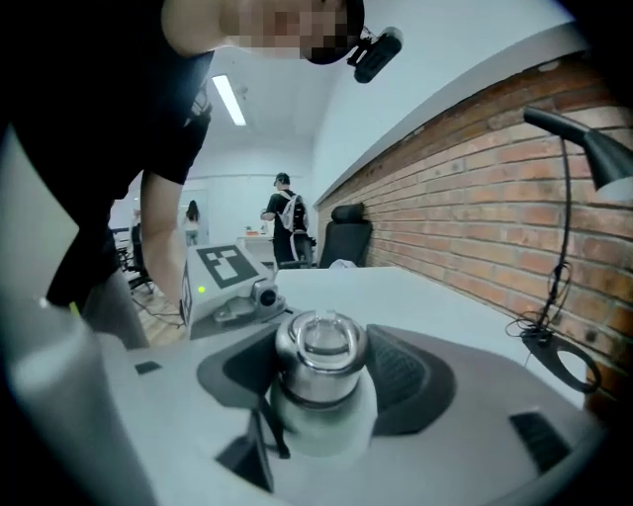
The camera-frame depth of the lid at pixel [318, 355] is 8.2 centimeters.
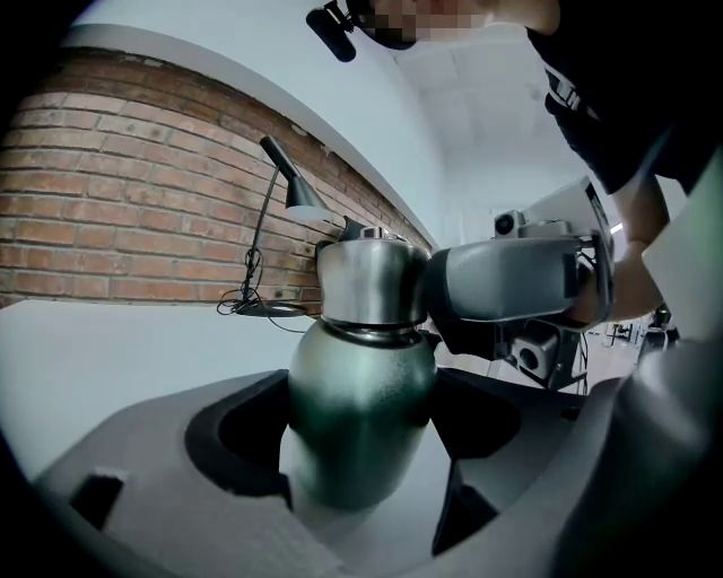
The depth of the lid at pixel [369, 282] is 7.6 centimeters.
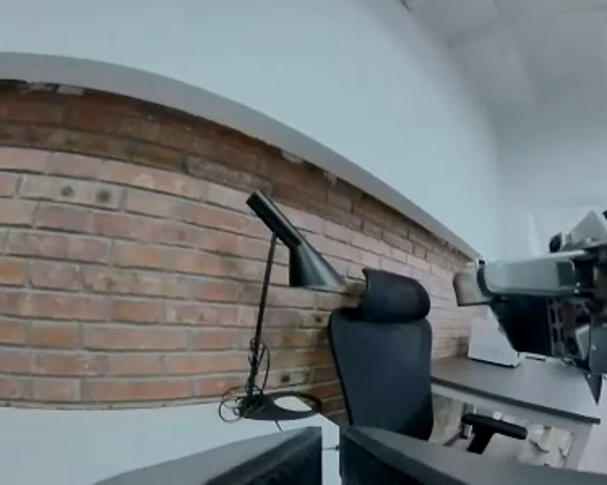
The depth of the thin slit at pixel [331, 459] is 31.5 centimeters.
